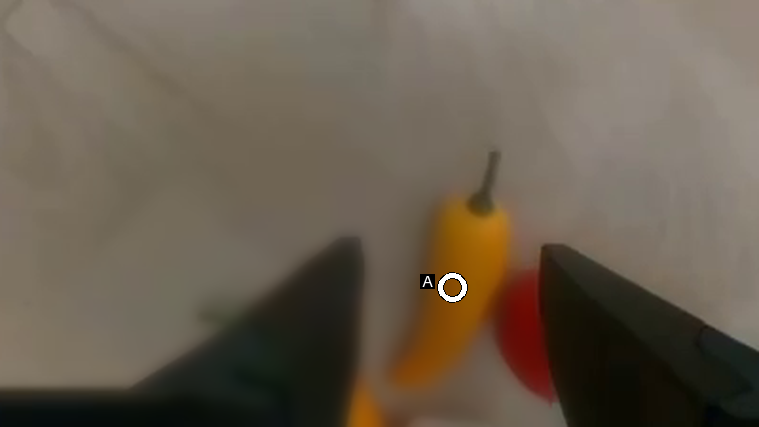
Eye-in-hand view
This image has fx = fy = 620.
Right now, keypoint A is 2.8 centimeters from the gripper tips.
